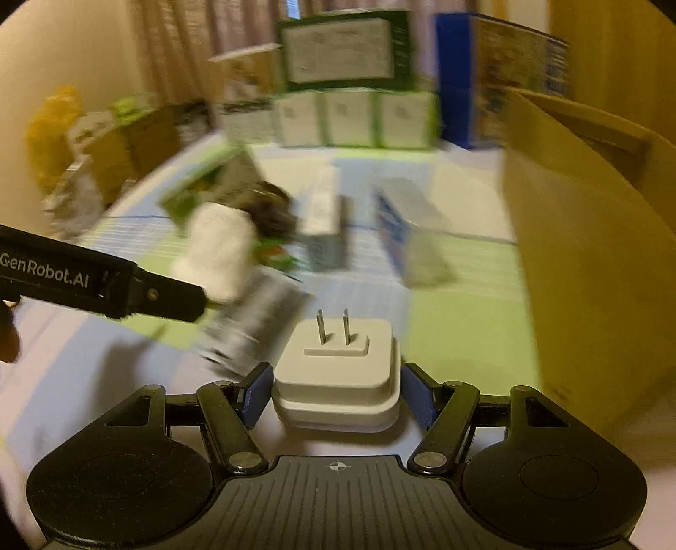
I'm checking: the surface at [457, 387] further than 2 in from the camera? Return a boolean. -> True
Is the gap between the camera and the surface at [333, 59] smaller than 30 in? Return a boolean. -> True
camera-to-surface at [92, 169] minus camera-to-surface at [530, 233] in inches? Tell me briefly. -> Close to 27.5 in.
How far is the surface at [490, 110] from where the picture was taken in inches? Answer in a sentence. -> It's 15.4 in away.
